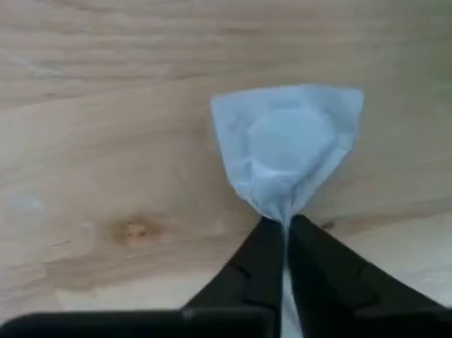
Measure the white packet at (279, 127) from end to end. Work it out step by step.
Actual size ~ 3.3 cm
Edges: (234, 186), (312, 85)
Size in the image = sqrt((312 - 234)**2 + (186 - 85)**2) = 128 px
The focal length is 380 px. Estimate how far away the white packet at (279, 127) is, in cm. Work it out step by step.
Depth = focal length * actual size / size in the image = 380 * 3.3 / 128 = 9.8 cm
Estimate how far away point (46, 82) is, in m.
0.089
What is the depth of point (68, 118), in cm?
9.2
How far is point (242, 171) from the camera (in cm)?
9.9
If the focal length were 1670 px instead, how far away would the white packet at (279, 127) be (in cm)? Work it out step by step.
Depth = focal length * actual size / size in the image = 1670 * 3.3 / 128 = 43.1 cm
